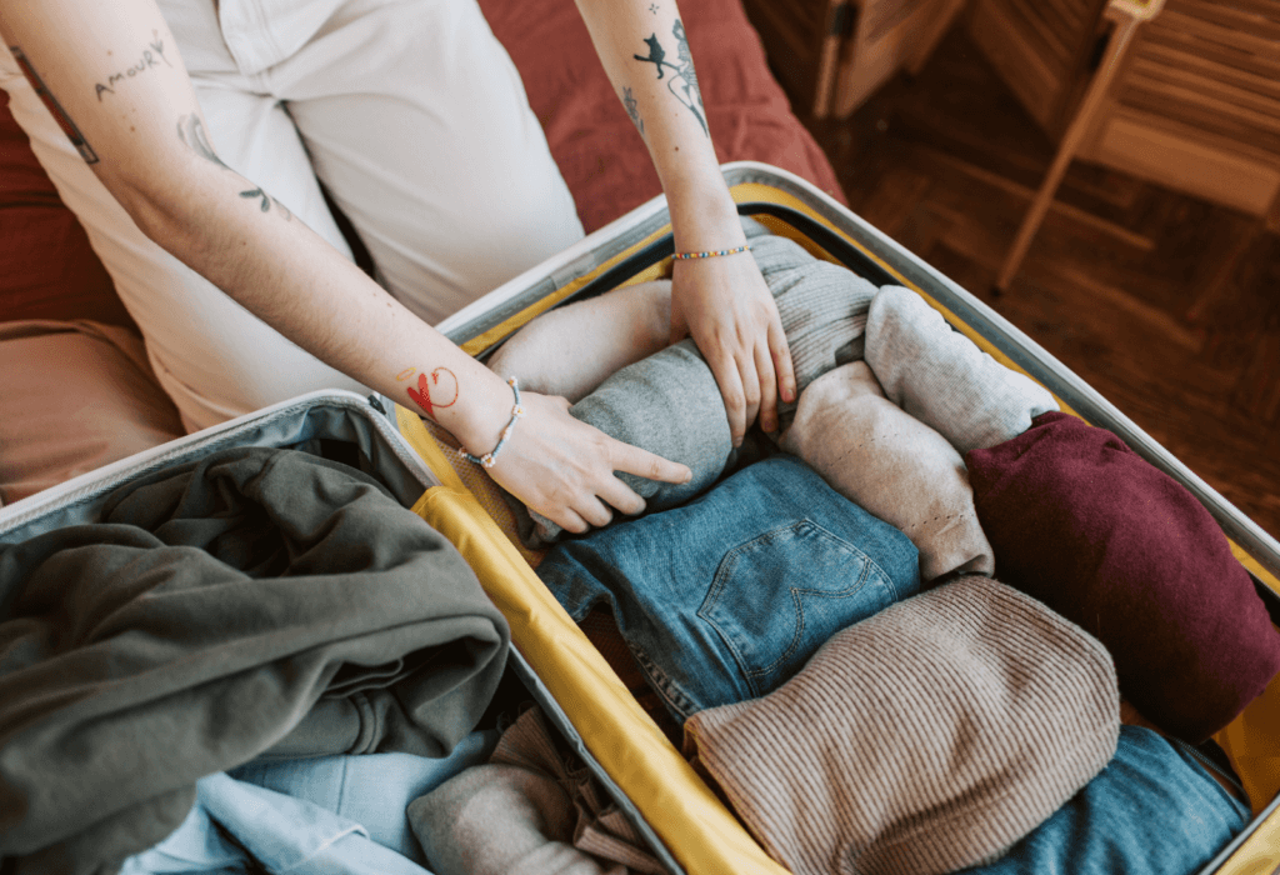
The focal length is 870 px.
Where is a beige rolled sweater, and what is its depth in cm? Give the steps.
Position in the image: (891, 470)
Endpoints: (809, 385), (991, 571)
Span in the image = √((991 − 809)² + (571 − 385)²) = 260 px
Actual span ≈ 19.8 cm
Depth = focal length × actual span ÷ span in the image = 870 × 19.8 ÷ 260 = 66.3 cm
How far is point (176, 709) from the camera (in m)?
0.442
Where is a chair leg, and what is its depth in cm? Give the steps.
Position in the image: (1068, 148)
Endpoints: (999, 290), (1131, 16)
Span in the image = √((1131 − 999)² + (290 − 16)²) = 304 px
Actual span ≈ 42.9 cm
Depth = focal length × actual span ÷ span in the image = 870 × 42.9 ÷ 304 = 122.8 cm
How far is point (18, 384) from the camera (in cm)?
87.5
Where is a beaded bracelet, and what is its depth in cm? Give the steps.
Position in the image: (504, 433)
Endpoints: (481, 468), (519, 381)
Span in the image = √((519 − 481)² + (468 − 381)²) = 95 px
Actual span ≈ 7.2 cm
Depth = focal length × actual span ÷ span in the image = 870 × 7.2 ÷ 95 = 65.9 cm
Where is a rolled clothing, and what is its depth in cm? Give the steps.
Position in the image: (735, 583)
Endpoints: (569, 613), (914, 549)
Span in the image = √((914 − 569)² + (613 − 549)²) = 351 px
Actual span ≈ 25.2 cm
Depth = focal length × actual span ÷ span in the image = 870 × 25.2 ÷ 351 = 62.5 cm
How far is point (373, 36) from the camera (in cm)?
87.5
